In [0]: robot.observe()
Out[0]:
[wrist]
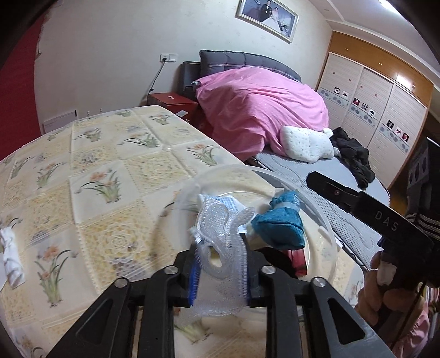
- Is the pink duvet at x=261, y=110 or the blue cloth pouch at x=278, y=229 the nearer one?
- The blue cloth pouch.
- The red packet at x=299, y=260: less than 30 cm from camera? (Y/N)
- Y.
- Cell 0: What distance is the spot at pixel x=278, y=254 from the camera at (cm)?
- About 18.1 cm.
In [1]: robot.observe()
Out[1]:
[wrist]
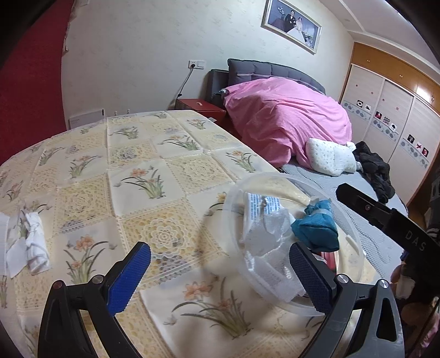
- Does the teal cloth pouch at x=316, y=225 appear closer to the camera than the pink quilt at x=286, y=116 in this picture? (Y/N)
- Y.
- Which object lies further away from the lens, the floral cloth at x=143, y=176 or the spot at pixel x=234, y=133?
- The spot at pixel x=234, y=133.
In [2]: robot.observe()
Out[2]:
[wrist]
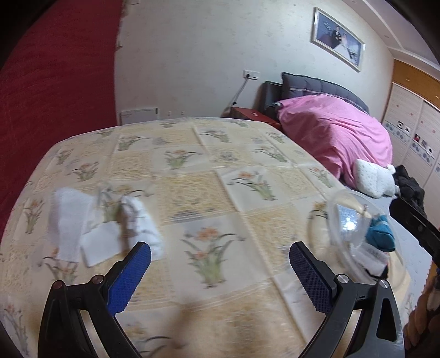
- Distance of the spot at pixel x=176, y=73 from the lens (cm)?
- About 127.8 cm.
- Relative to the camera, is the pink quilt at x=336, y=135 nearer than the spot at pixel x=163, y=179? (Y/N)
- N.
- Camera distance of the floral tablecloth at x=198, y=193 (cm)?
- About 25.3 cm.
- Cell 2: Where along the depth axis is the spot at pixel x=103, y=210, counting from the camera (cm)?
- About 19.9 cm.
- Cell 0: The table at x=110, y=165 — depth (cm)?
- About 24.3 cm.
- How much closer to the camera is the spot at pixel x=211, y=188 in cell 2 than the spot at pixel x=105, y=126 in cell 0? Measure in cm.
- 6.5 cm.
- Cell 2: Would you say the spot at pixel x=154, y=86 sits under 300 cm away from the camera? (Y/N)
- Y.
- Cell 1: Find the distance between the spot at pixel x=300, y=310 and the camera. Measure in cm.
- About 13.8 cm.
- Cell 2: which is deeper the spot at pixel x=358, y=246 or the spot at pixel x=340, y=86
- The spot at pixel x=340, y=86.
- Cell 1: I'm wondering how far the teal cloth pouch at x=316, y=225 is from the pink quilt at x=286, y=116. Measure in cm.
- About 95.6 cm.
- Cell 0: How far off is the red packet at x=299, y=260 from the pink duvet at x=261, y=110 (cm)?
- About 95.5 cm.
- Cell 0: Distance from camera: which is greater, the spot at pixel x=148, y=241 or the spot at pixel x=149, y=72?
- The spot at pixel x=149, y=72.
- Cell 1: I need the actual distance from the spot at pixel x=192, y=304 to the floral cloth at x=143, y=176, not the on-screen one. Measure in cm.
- About 19.9 cm.
